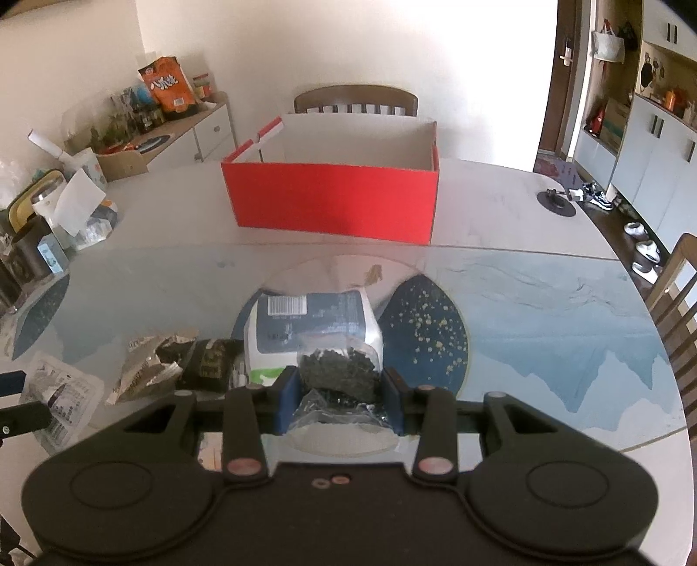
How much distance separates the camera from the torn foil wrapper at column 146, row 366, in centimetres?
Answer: 24.5
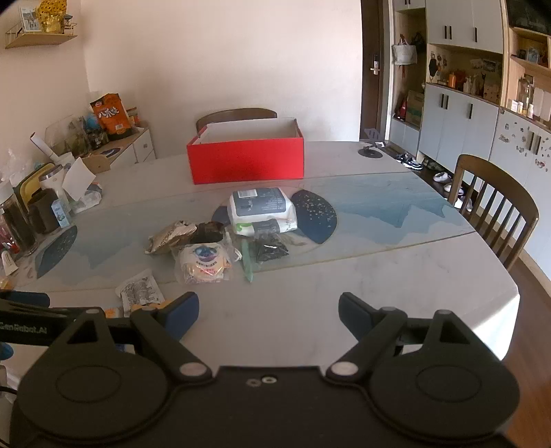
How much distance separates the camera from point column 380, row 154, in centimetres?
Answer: 75.9
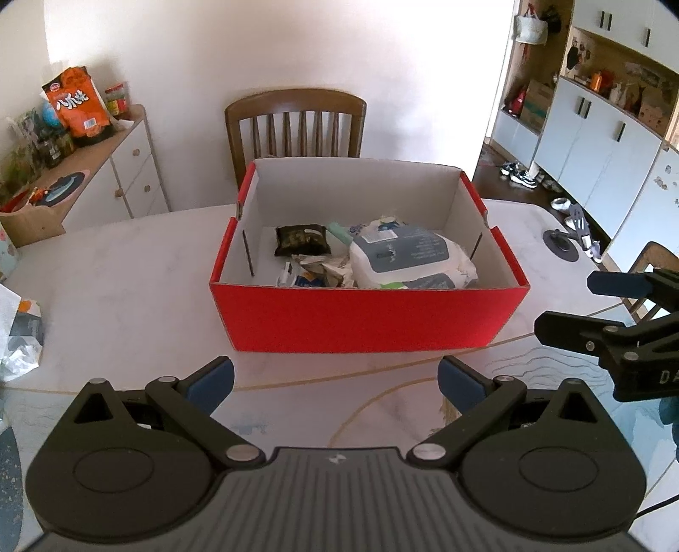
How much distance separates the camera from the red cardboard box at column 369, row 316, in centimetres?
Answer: 26.5
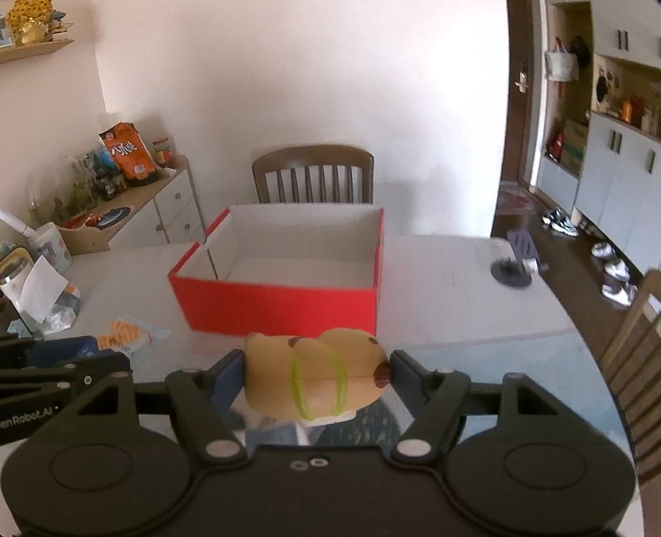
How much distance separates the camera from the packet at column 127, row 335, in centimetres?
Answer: 18.0
